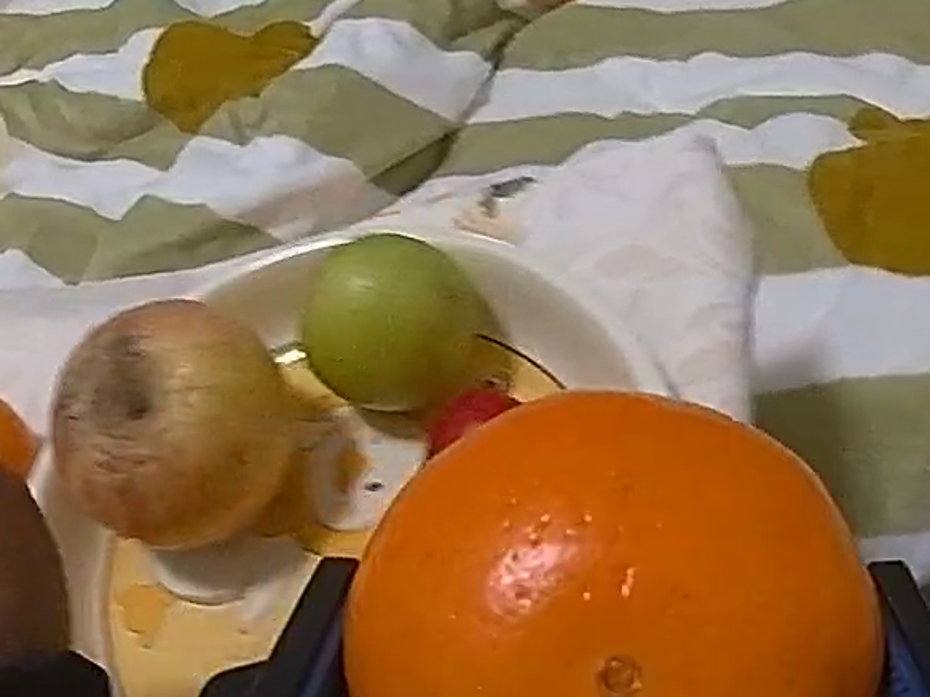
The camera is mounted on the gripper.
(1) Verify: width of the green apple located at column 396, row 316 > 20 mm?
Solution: Yes
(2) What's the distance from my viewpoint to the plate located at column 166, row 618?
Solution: 265 mm
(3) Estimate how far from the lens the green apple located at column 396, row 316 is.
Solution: 268 mm
